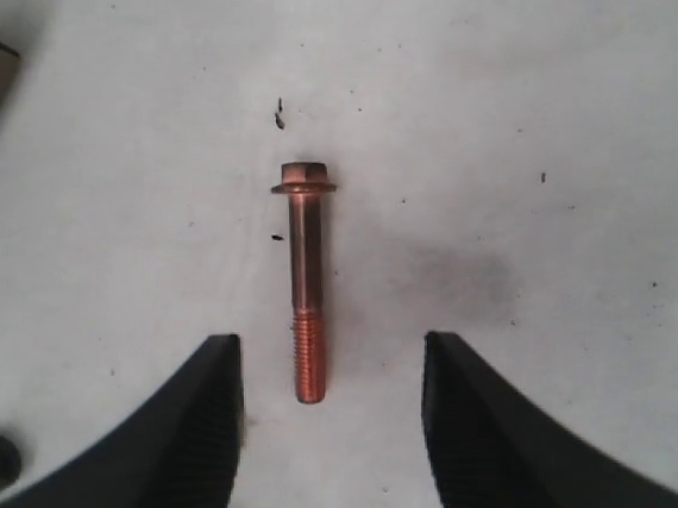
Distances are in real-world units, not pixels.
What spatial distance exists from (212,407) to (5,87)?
16.0 centimetres

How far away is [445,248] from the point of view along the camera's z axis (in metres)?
0.19

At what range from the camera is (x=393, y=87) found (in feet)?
0.63

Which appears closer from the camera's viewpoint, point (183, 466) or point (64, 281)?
point (183, 466)

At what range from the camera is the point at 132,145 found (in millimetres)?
200

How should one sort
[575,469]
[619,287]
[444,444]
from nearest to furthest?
1. [575,469]
2. [444,444]
3. [619,287]

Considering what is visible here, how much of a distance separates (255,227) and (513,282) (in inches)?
3.36

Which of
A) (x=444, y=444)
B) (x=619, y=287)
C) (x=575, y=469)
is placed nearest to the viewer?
(x=575, y=469)

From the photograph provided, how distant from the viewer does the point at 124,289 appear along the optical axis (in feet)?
0.66

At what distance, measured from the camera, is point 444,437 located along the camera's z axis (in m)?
0.10

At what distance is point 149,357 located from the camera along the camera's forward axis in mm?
200

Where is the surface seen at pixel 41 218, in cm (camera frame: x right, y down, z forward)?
(-10.3, -1.2, 20.3)

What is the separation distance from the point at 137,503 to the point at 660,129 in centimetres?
18.3

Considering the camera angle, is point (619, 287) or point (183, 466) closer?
point (183, 466)

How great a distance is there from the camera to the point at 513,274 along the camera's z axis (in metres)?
0.19

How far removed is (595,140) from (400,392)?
101mm

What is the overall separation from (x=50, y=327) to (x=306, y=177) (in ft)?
0.34

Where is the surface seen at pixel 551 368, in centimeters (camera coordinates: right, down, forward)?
(6.6, 3.5, 18.8)

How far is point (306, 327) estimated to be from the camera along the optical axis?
186mm

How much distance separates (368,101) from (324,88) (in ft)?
0.05

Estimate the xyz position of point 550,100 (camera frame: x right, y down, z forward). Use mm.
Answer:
(67, -49, 187)

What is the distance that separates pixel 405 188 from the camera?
19.1 cm

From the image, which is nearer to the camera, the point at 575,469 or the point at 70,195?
the point at 575,469
